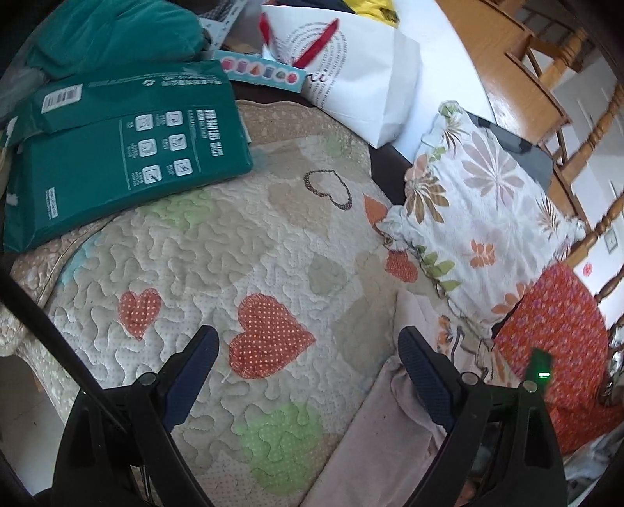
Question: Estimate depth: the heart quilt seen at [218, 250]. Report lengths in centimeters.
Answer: Close to 24.5 cm.

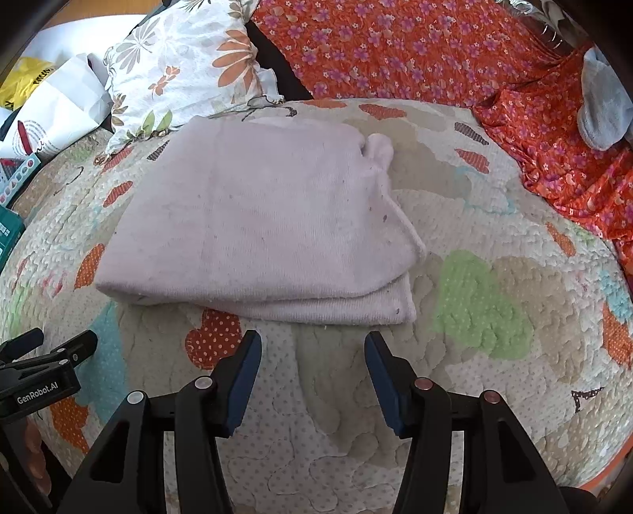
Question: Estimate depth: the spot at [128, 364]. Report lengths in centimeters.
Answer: Close to 12.1 cm.

